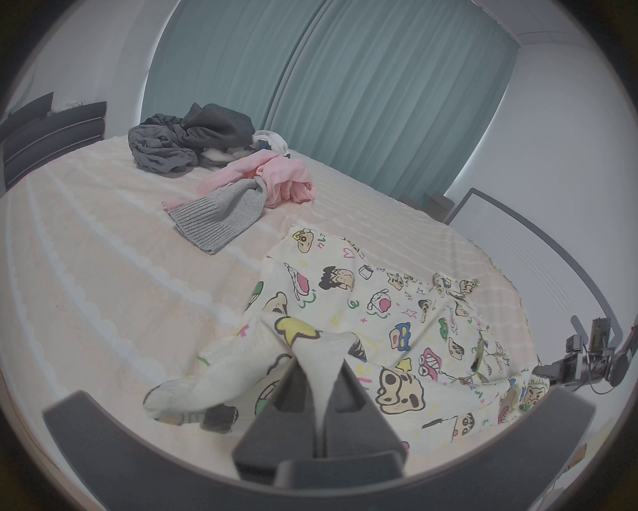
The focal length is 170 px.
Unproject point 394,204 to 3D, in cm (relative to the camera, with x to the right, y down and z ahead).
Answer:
(47.5, -32.0, 100.7)

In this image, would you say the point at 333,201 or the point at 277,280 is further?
the point at 333,201

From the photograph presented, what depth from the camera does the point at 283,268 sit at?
20.3cm

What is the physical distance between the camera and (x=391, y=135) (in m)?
1.17

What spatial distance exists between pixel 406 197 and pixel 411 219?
861mm

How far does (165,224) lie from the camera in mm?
187

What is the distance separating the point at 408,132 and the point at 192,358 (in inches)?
67.54

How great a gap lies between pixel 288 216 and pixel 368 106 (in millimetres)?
1366

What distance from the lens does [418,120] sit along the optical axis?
1052 millimetres

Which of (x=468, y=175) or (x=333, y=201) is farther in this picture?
(x=468, y=175)

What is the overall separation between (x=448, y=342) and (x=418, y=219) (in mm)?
826

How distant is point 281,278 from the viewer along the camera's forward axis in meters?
0.19

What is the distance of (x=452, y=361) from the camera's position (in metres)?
0.20

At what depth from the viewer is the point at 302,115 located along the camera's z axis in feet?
3.71

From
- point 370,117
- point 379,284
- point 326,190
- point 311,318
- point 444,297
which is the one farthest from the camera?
point 370,117

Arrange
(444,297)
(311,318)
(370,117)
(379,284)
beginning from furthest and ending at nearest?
(370,117)
(444,297)
(379,284)
(311,318)

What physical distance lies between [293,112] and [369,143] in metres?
0.67

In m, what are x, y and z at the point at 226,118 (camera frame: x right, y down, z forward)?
(-0.197, -0.291, 0.281)

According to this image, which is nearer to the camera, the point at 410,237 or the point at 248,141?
the point at 248,141

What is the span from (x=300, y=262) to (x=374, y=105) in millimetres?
1498

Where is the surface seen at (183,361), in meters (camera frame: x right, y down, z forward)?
(-0.105, 0.083, 0.100)

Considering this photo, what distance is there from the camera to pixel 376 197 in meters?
0.94

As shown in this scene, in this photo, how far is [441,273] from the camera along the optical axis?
1.370 ft
